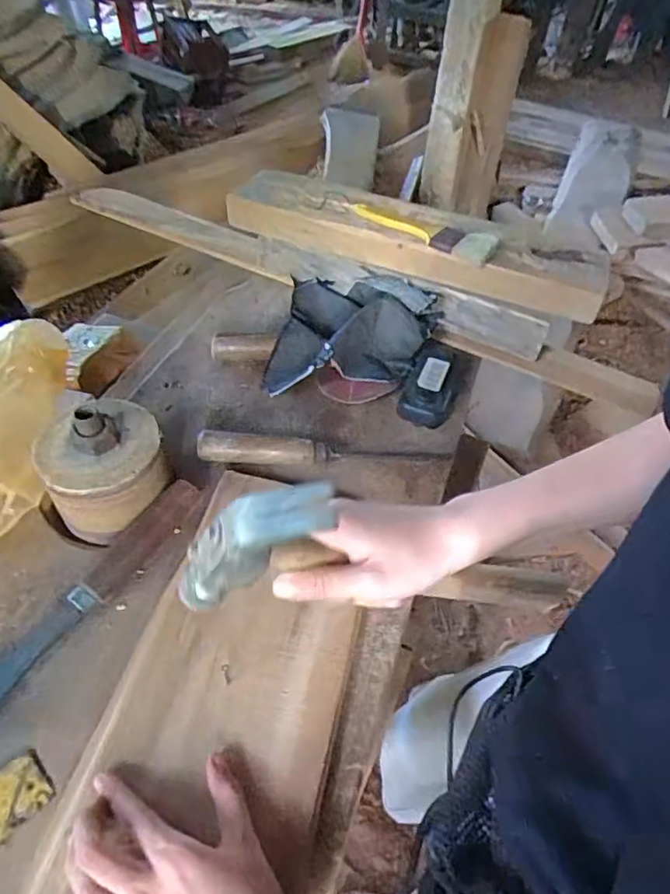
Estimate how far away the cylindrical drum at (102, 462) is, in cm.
49.8
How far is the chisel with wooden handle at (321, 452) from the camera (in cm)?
57.1
